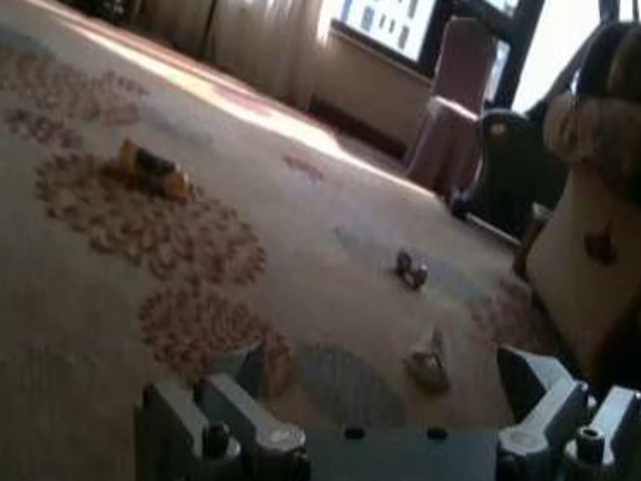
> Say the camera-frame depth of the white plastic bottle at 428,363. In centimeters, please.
about 126.7 cm
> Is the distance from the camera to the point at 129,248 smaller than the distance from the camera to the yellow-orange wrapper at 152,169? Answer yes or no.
yes
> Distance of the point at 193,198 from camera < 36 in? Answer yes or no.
no
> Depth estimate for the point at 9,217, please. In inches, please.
about 43.4 in
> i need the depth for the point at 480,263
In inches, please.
about 92.9 in
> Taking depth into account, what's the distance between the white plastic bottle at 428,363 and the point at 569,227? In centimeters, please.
about 100.8 cm
